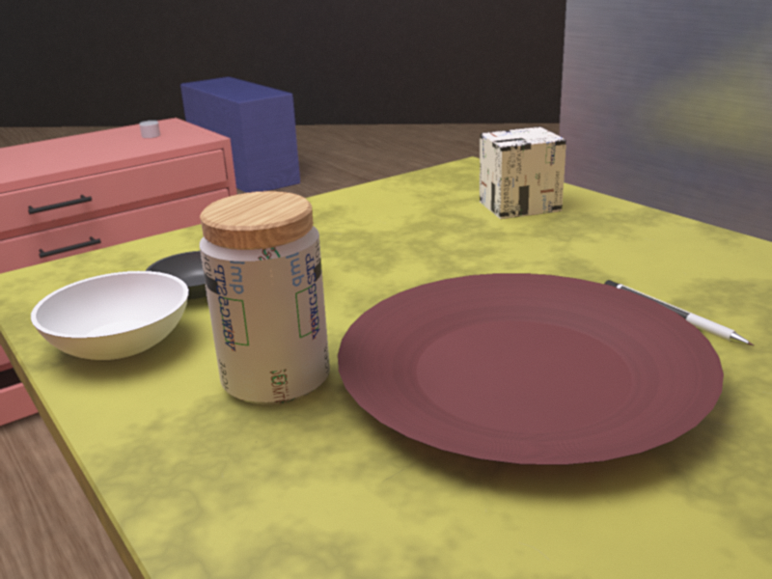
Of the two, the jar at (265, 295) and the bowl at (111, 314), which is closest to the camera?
the jar
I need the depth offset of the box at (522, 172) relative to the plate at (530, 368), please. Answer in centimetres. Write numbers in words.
twenty-six centimetres
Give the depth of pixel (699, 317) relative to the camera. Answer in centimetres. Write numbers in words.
fifty-six centimetres
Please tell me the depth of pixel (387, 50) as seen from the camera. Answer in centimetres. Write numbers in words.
three hundred eighty-two centimetres
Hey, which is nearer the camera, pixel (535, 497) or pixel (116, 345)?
pixel (535, 497)
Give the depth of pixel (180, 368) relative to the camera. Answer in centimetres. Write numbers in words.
fifty-four centimetres
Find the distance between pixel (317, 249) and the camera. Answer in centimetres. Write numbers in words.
forty-seven centimetres
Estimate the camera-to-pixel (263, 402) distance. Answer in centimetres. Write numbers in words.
forty-nine centimetres
